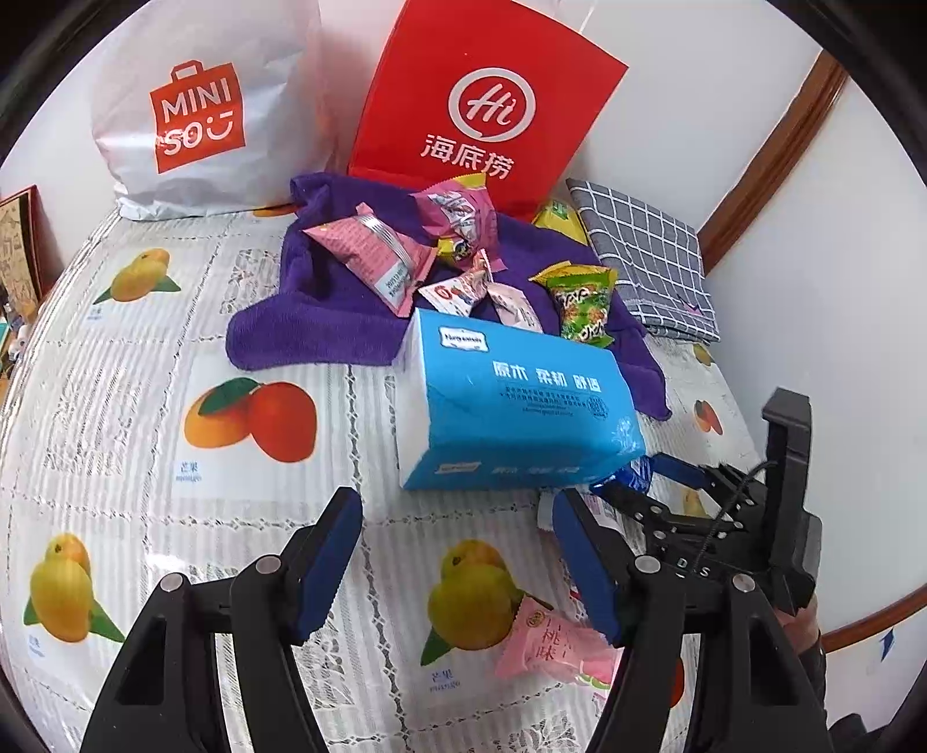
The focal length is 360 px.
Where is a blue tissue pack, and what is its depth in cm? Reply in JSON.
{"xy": [510, 399], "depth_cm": 18.1}
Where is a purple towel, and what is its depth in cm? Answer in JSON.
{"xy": [324, 313], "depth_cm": 19.6}
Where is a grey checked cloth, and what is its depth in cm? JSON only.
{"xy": [643, 255], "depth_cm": 45.7}
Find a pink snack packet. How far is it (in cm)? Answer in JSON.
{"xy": [550, 649], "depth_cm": 14.5}
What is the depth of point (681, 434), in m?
0.336
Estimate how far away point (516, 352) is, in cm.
20.2
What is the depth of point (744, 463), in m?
0.371
